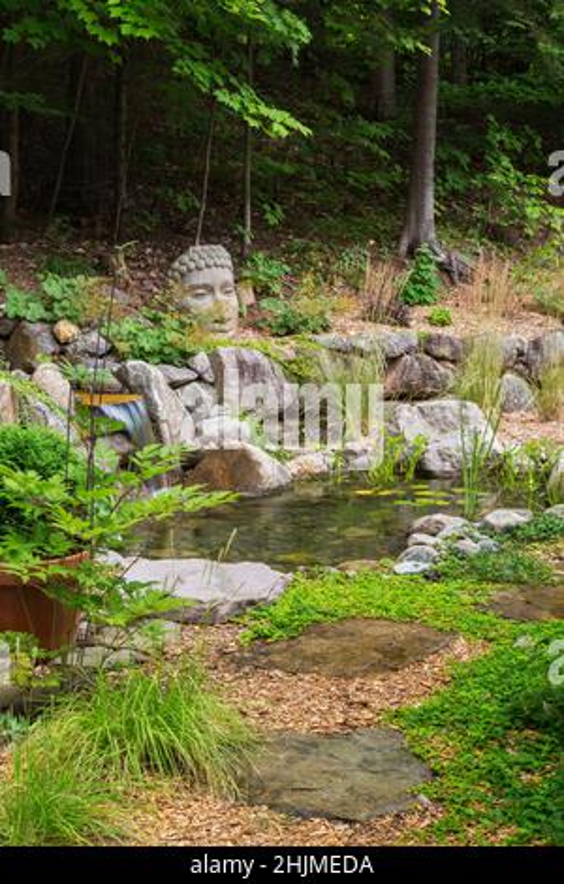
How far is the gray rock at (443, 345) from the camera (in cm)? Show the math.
Endpoints: (422, 342), (464, 351)
Actual size ≈ 39.3 cm
Size in pixels = √((464 − 422)² + (351 − 342)²) = 43 px
Focal length ≈ 1060 px
Depth = focal length × actual size ÷ size in pixels = 1060 × 39.3 ÷ 43 = 968.8 cm
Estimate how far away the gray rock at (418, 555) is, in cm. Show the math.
Endpoints: (400, 553), (438, 555)
Actual size ≈ 17.6 cm
Size in pixels = √((438 − 400)² + (555 − 553)²) = 38 px
Depth = focal length × actual size ÷ size in pixels = 1060 × 17.6 ÷ 38 = 490.9 cm
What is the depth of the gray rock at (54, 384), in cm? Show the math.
Endpoints: (37, 366), (72, 407)
Actual size ≈ 37.3 cm
Size in pixels = √((72 − 37)² + (407 − 366)²) = 54 px
Depth = focal length × actual size ÷ size in pixels = 1060 × 37.3 ÷ 54 = 732.2 cm
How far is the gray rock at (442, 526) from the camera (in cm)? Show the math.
Endpoints: (413, 521), (466, 528)
Actual size ≈ 28.2 cm
Size in pixels = √((466 − 413)² + (528 − 521)²) = 53 px
Depth = focal length × actual size ÷ size in pixels = 1060 × 28.2 ÷ 53 = 564.0 cm
